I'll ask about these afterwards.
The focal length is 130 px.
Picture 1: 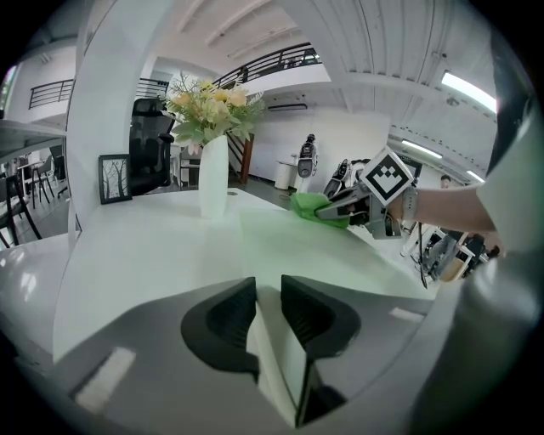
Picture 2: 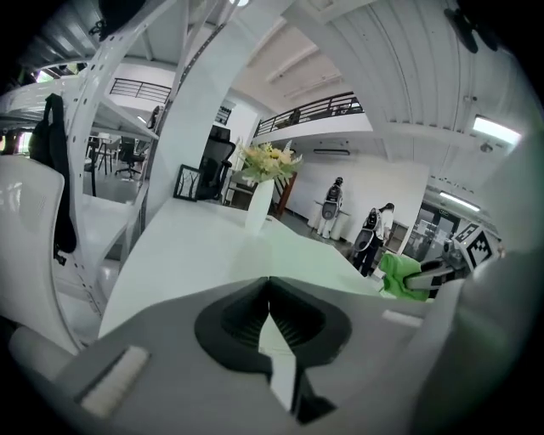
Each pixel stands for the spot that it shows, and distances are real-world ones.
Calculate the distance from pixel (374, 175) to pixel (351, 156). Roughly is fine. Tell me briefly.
Somewhere around 85 cm.
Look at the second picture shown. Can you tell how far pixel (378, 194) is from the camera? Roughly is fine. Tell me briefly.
Roughly 262 cm from the viewpoint.
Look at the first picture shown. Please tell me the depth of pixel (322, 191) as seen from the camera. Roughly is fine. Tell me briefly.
The camera is 331 cm from pixel (322, 191).
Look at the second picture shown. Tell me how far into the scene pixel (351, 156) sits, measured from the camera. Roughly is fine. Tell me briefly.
The camera is 312 cm from pixel (351, 156).
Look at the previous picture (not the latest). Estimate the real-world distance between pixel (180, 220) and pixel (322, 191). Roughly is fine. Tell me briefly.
About 354 cm apart.
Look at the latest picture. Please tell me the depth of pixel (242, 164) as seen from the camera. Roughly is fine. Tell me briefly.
Pixel (242, 164) sits about 262 cm away.
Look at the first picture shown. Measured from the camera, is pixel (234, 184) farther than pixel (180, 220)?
yes
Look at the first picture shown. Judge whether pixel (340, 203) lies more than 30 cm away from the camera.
no
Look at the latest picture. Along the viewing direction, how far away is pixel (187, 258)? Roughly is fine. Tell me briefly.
22 cm, roughly.
